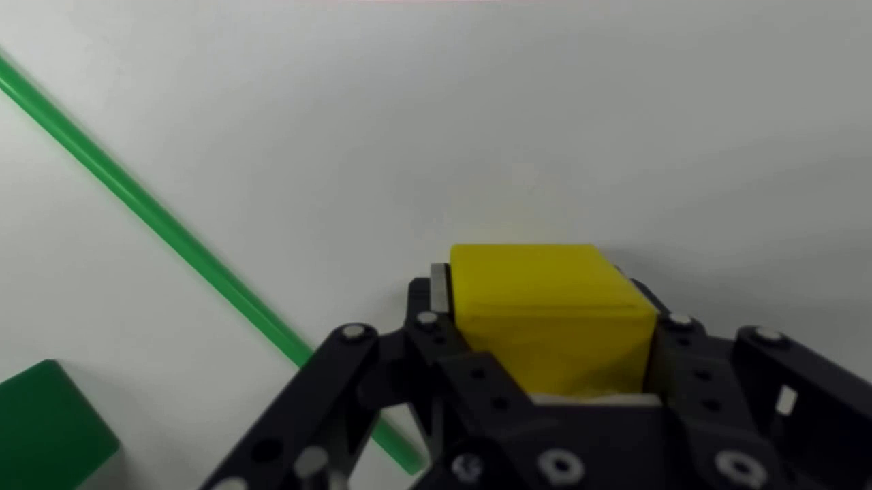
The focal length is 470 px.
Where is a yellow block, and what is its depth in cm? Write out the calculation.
Location: (552, 343)
Endpoints: (456, 321), (656, 321)
Apparent span = 656 - 456 = 200 px
True span ≈ 5.3 cm
Distance from the camera = focal length * true span / apparent span = 470 * 5.3 / 200 = 12.5 cm
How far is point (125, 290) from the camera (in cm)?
19.3
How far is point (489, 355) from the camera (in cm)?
10.3
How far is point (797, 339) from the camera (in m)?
0.19
